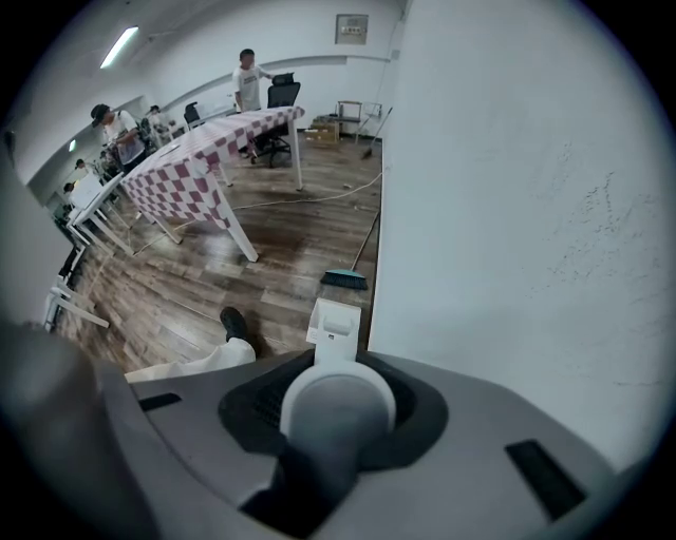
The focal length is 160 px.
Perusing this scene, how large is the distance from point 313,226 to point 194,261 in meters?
1.001

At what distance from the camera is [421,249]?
16.61 inches

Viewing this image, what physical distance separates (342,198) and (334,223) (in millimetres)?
346

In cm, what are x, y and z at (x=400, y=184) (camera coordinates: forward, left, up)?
(75.1, -34.2, 48.3)

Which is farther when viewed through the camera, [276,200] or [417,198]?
[276,200]

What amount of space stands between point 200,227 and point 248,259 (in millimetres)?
767

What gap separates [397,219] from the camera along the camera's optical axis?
0.716 metres

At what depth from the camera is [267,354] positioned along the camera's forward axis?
0.765 m

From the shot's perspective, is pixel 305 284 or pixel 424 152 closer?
pixel 424 152

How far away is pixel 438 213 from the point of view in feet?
1.140

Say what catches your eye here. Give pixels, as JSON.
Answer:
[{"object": "dark chair", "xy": [283, 98]}]

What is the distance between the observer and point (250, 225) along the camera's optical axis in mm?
1217

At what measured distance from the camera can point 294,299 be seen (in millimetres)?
927

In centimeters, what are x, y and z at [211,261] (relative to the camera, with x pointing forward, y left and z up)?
(103.6, 94.6, 10.4)

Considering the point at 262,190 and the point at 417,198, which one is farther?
the point at 262,190

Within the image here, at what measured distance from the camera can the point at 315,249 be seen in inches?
43.58

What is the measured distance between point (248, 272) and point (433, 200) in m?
1.077

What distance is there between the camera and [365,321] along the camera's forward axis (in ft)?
2.861
